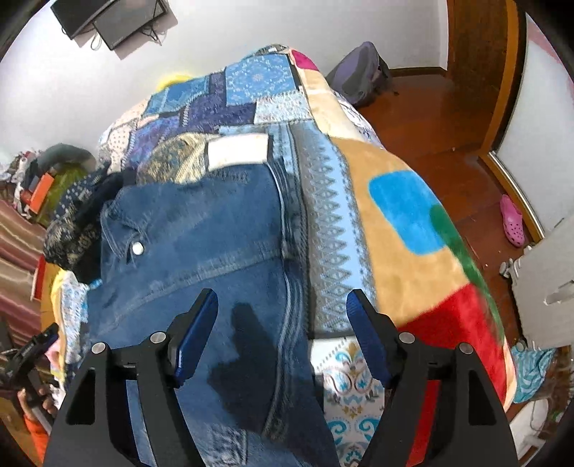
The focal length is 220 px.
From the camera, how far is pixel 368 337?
0.08 metres

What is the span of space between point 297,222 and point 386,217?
8.9cm

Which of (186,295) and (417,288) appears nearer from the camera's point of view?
(417,288)

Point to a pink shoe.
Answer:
(513, 219)

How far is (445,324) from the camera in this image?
0.12 meters

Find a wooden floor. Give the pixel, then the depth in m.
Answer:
(448, 143), 0.836 m

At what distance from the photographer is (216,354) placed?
132mm

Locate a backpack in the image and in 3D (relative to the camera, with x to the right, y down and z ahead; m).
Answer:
(358,75), at (0.448, -0.928, 0.953)

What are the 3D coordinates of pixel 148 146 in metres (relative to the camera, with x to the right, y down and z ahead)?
(-0.307, -0.213, 0.417)

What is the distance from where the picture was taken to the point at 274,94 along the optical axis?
1.572ft

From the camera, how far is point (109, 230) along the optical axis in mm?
286

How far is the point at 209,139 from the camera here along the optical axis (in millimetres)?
301

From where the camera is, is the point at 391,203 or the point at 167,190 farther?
the point at 167,190

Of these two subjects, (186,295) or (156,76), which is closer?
(186,295)

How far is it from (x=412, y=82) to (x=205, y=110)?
1.61 metres

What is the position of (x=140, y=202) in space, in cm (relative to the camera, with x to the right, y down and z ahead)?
(-20.6, -5.3, 27.6)

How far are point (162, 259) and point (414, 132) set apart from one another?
1255 mm

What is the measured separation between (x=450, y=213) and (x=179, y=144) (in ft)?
3.10

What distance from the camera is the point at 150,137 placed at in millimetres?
483

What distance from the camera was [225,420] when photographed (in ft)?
0.35
